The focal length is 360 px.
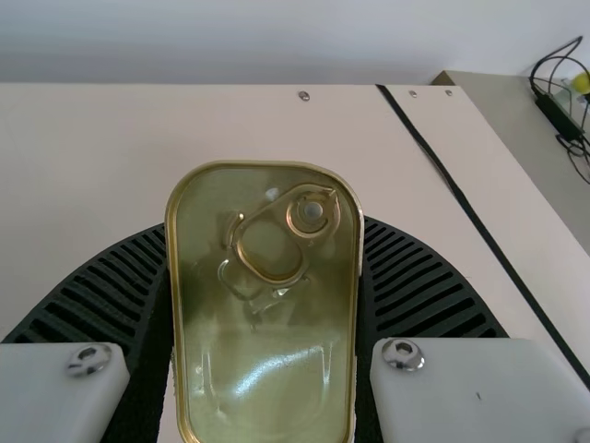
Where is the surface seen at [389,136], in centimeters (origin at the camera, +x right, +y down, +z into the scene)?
(12.3, -10.4, 46.9)

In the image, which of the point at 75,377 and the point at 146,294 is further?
the point at 146,294

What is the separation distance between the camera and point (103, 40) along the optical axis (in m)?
0.305

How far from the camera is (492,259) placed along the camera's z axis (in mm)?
456

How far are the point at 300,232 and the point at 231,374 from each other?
4.8 centimetres

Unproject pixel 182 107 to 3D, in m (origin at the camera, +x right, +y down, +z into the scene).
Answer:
(-0.098, -0.094, 0.311)

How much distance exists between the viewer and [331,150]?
0.389m

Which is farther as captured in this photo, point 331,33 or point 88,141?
point 331,33

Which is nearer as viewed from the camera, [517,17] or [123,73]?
[123,73]

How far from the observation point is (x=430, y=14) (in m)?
0.548

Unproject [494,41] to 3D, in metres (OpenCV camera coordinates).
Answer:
(0.427, -0.373, 0.762)

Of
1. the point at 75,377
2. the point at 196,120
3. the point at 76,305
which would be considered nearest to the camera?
the point at 75,377

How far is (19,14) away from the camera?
0.254 metres

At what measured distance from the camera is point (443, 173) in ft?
1.630

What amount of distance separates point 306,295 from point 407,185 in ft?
1.181

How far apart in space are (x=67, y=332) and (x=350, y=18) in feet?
1.596

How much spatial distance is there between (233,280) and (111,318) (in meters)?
0.033

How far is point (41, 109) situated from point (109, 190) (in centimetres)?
7.5

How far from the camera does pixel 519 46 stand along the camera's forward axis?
87.2cm

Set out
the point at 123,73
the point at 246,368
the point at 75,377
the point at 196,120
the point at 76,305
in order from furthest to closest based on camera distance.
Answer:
the point at 123,73 > the point at 196,120 > the point at 246,368 > the point at 76,305 > the point at 75,377

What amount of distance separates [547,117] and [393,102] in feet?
2.523

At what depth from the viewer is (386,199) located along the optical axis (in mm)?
398

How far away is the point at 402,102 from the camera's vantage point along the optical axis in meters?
0.539
